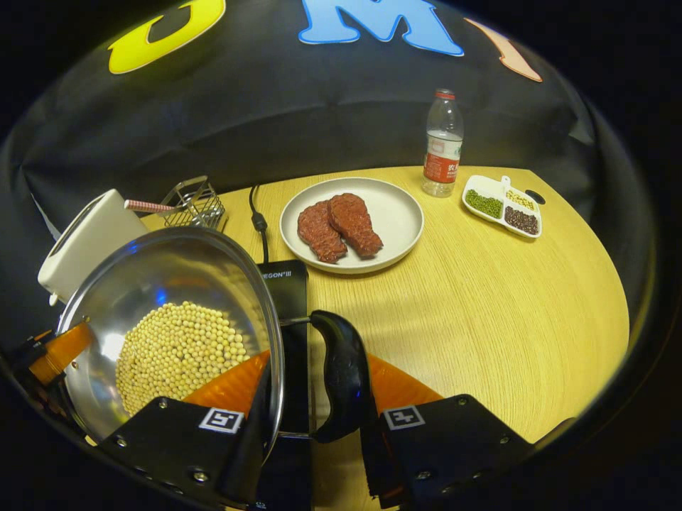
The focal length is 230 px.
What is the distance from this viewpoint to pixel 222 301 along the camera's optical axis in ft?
0.611

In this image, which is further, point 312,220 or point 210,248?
point 312,220

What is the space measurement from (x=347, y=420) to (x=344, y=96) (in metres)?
0.503

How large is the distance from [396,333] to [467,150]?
505 mm

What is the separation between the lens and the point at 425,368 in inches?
7.86

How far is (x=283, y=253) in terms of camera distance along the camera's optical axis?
32.2cm

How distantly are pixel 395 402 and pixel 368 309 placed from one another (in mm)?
185

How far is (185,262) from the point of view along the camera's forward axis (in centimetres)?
18.3

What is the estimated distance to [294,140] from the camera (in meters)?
0.408

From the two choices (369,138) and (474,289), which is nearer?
(474,289)

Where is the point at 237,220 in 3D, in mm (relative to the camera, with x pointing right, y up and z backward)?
(-190, 76, -387)

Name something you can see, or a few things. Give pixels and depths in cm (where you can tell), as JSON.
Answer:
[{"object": "pot", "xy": [165, 277], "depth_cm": 18.9}, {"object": "divided bean dish", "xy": [503, 205]}, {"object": "wooden table", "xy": [491, 298], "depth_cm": 24.2}, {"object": "cable", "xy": [258, 220]}, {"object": "cooktop", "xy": [286, 280]}, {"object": "water bottle", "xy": [441, 142]}]

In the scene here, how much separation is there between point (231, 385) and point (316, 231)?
263 mm

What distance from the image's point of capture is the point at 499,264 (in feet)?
0.898

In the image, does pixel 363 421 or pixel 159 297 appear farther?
pixel 159 297

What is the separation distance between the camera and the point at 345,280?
28.9 centimetres

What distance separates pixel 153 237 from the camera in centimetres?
16.9

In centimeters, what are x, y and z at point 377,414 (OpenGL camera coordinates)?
(1.7, -6.8, -6.6)
